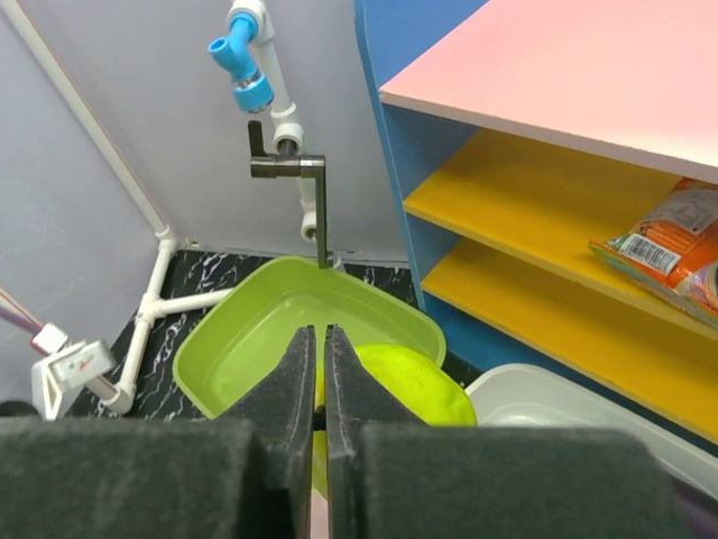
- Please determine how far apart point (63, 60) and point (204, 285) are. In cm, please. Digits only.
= 44.1
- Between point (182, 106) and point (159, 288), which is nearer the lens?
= point (182, 106)
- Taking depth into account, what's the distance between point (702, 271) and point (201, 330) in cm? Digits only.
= 62.7
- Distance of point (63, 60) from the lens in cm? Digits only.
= 74.4
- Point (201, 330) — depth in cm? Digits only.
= 73.8
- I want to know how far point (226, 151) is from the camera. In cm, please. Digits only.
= 79.0
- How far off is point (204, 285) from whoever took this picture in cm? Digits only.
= 91.6
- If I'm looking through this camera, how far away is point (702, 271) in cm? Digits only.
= 34.2
